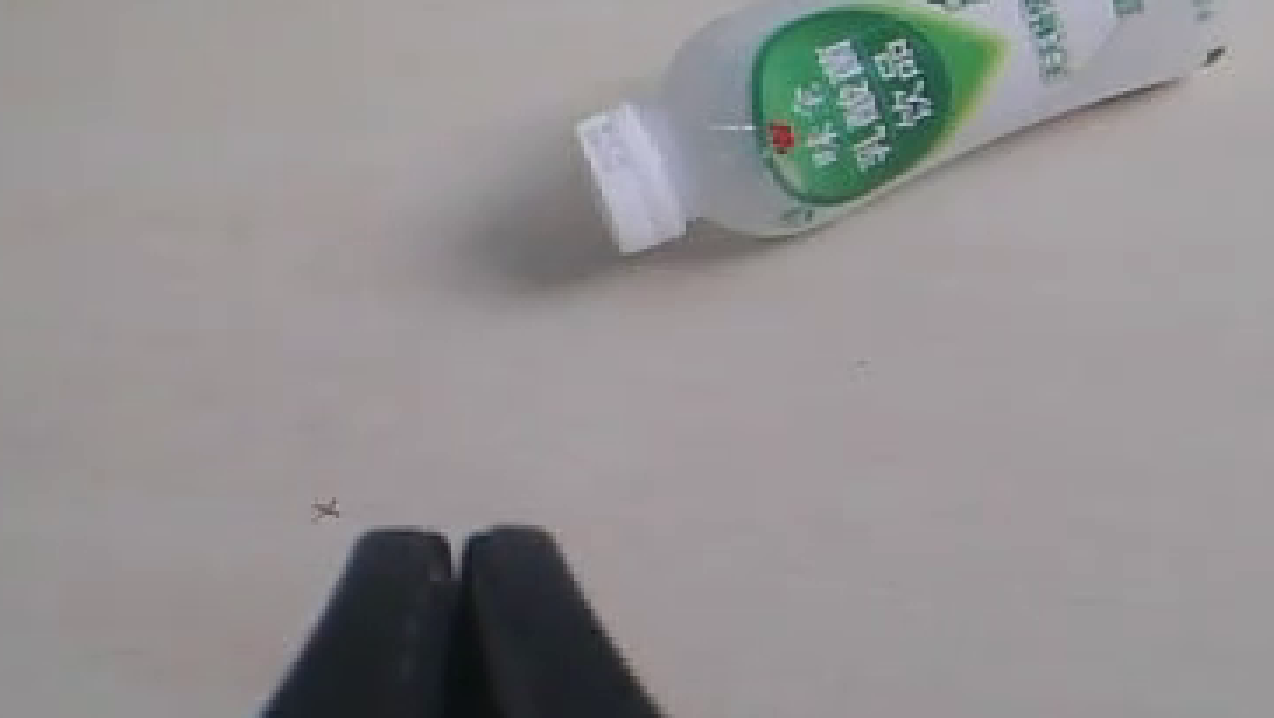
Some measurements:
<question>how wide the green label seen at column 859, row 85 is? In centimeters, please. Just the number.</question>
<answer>6.6</answer>
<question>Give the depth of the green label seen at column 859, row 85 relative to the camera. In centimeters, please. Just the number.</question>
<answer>45.3</answer>
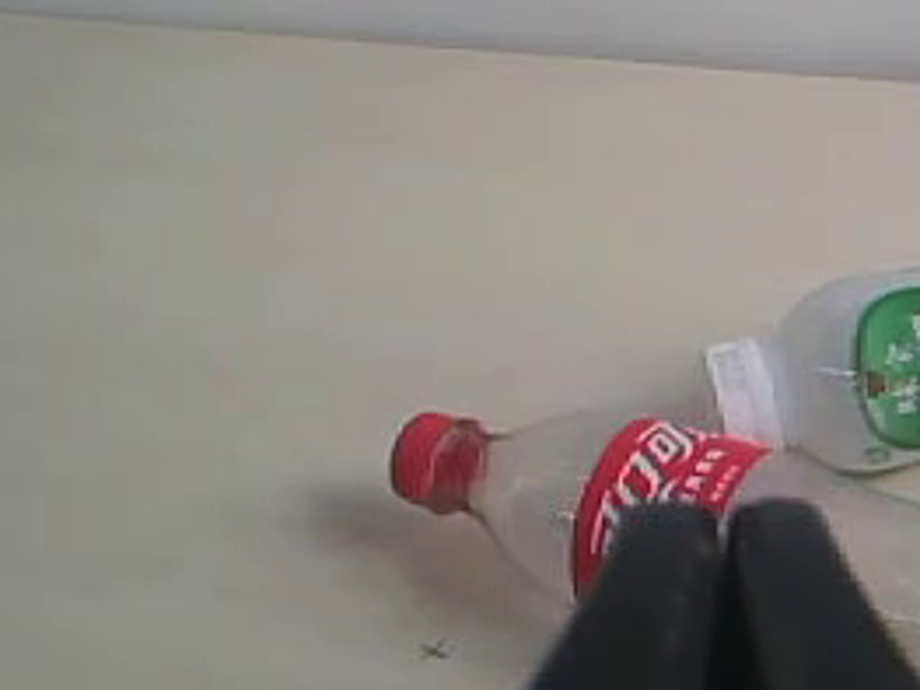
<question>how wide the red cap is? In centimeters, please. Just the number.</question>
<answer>3.1</answer>
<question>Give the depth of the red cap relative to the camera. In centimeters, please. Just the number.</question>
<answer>56.0</answer>
